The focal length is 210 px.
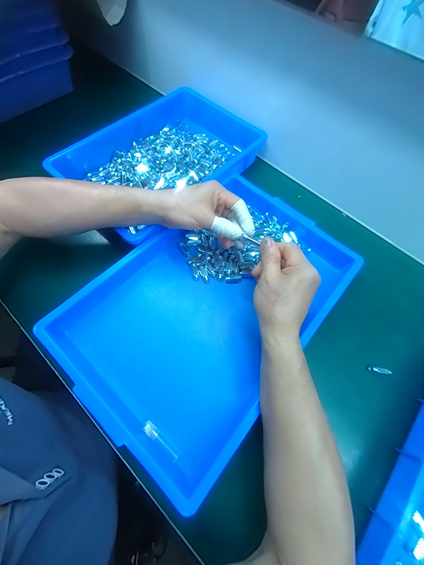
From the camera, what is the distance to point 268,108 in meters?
0.488

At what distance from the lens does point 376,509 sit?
260 mm

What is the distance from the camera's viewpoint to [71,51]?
49.0 cm

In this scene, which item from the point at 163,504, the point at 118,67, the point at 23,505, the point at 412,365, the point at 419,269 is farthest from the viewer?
the point at 118,67

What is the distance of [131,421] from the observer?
27.8cm

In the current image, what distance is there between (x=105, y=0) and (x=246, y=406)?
30.35 inches

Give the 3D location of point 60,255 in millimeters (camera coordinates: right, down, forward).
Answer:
(-266, -47, 374)

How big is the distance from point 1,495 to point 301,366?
0.924 feet

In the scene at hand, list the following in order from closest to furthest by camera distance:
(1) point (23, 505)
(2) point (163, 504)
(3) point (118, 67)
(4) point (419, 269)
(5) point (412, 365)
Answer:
(1) point (23, 505), (2) point (163, 504), (5) point (412, 365), (4) point (419, 269), (3) point (118, 67)

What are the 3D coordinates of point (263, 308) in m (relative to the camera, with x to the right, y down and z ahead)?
(0.062, 0.032, 0.256)

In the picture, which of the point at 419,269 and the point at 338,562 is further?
the point at 419,269

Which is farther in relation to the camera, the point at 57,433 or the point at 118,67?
the point at 118,67

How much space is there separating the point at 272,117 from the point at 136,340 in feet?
1.844

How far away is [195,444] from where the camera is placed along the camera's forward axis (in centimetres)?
25.8

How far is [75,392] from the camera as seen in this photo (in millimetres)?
285

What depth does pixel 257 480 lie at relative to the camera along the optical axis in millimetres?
279

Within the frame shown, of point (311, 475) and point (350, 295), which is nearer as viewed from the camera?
point (311, 475)

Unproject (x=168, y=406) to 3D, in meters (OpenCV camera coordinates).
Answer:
(-0.059, 0.167, 0.288)

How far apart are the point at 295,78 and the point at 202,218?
14.45 inches

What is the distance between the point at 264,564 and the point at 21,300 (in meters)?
0.460

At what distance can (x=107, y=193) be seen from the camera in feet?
0.926

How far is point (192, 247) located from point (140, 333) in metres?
0.173

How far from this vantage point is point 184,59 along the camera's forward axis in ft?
1.683
